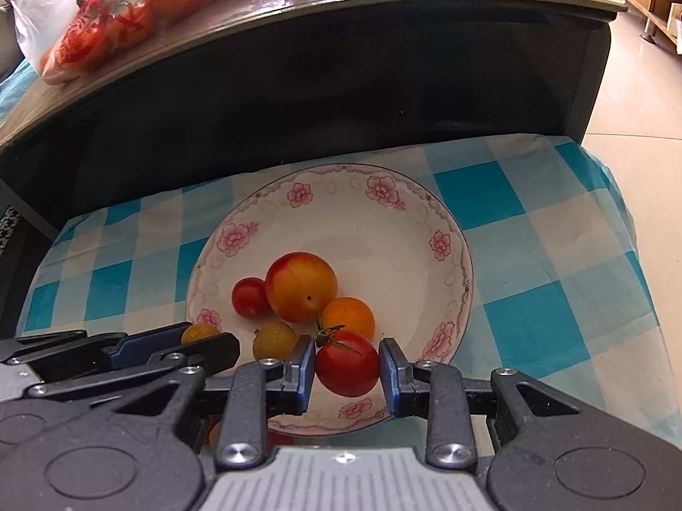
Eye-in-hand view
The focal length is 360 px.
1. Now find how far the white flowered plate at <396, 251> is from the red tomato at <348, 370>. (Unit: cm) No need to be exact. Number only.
12
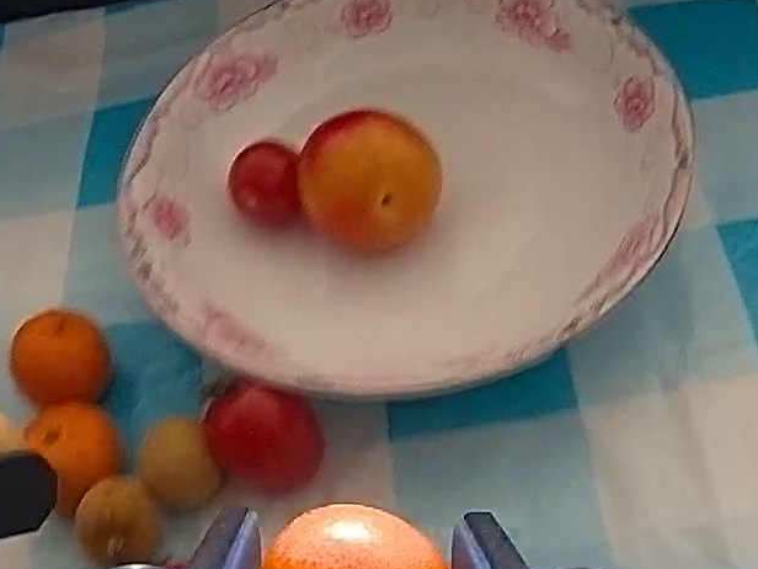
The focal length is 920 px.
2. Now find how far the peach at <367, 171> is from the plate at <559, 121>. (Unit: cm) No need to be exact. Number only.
8
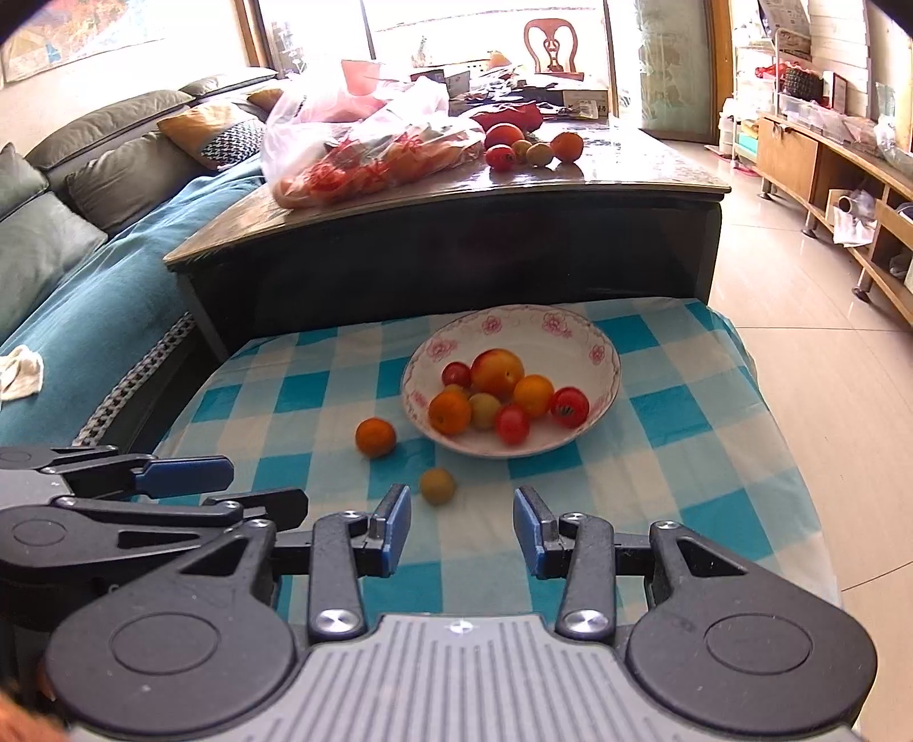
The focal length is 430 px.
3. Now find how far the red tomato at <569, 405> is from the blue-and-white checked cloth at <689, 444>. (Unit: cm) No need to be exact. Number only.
10
